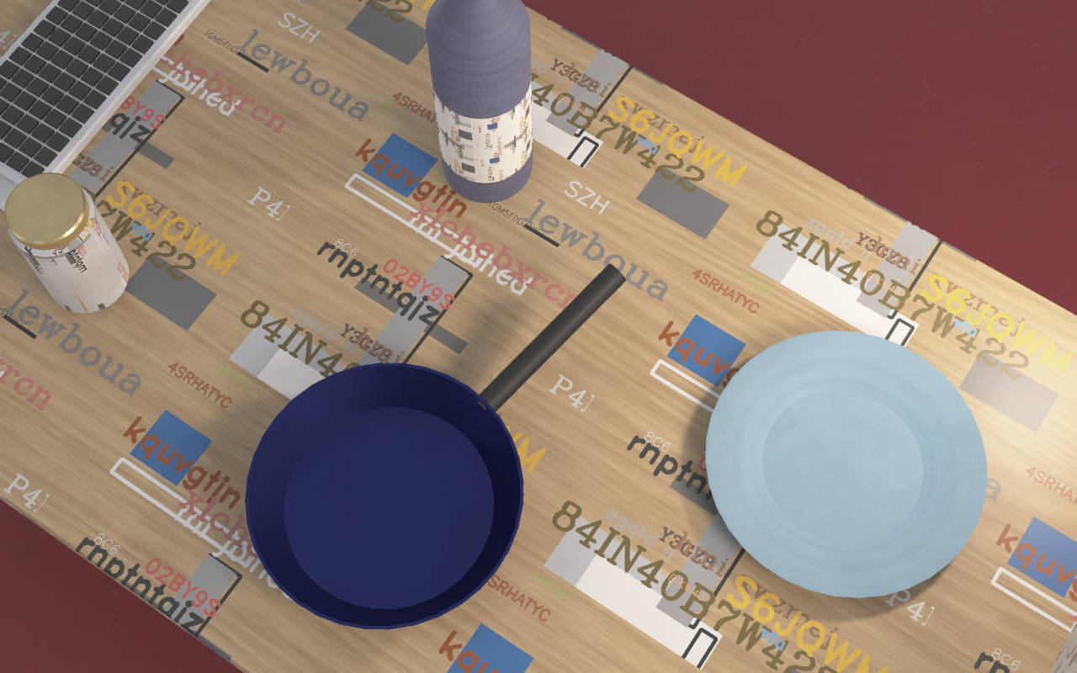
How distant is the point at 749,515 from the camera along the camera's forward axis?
4.432 feet

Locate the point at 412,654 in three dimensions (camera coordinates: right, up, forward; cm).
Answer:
(-10.7, -27.1, 131.7)

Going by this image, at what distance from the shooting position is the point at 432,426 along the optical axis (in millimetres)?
1395

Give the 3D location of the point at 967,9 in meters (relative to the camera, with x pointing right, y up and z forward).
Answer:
(0.665, 0.507, 2.395)

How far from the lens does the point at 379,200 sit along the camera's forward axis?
149.0cm

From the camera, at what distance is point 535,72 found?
1.547m

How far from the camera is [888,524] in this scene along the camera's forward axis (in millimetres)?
1356

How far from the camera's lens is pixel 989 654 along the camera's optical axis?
131.5 centimetres

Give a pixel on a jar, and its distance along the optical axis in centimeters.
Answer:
[66, 242], 132.4 centimeters

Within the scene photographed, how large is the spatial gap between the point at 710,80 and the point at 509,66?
3.641 ft

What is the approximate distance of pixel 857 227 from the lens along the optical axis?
1.477 metres

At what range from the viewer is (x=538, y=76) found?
154.5 cm

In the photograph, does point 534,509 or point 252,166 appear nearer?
point 534,509

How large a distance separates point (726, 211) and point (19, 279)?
675 mm

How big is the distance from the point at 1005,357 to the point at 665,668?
0.431 meters

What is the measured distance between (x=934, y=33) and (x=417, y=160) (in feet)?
3.846

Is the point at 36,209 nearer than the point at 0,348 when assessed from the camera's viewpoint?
Yes
